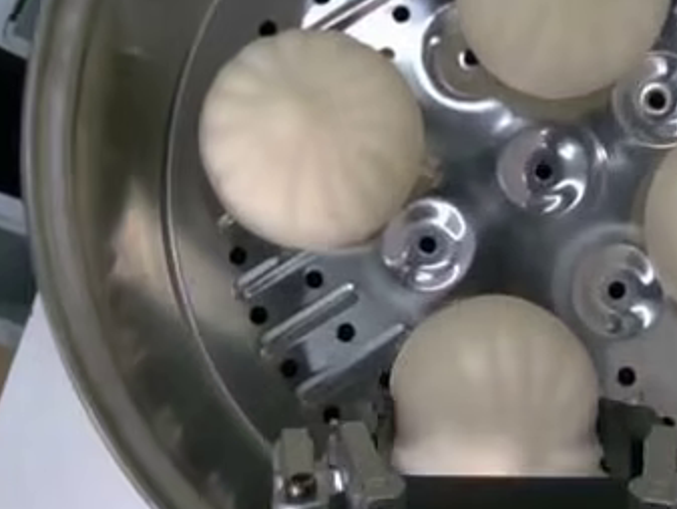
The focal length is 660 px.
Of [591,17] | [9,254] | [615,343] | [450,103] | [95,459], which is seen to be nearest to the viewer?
[591,17]

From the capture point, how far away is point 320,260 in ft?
0.838

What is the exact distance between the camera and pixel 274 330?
0.841 feet

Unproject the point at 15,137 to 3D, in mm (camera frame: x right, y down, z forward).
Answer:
(-380, -140, 874)

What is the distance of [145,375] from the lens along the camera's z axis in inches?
8.24

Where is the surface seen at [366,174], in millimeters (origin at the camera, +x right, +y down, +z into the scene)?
(10, -26, 214)

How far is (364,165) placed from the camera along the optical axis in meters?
0.213

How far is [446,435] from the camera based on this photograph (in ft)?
0.723

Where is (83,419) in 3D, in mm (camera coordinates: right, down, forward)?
(-147, 98, 423)

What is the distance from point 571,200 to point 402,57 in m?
0.086

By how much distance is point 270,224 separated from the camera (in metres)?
0.225

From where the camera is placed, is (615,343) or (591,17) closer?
(591,17)

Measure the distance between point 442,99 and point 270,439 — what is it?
0.142m

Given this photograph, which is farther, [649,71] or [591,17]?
[649,71]

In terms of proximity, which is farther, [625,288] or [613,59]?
[625,288]

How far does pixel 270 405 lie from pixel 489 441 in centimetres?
8.3

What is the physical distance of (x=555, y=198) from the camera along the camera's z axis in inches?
9.31

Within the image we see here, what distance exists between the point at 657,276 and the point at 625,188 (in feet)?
0.116

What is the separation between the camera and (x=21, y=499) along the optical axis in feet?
1.396

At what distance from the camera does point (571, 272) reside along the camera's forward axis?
23.3 cm

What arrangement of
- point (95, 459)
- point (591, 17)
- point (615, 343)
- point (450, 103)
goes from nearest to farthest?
point (591, 17), point (615, 343), point (450, 103), point (95, 459)

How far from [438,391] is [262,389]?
68mm

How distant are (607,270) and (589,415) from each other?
5.3cm
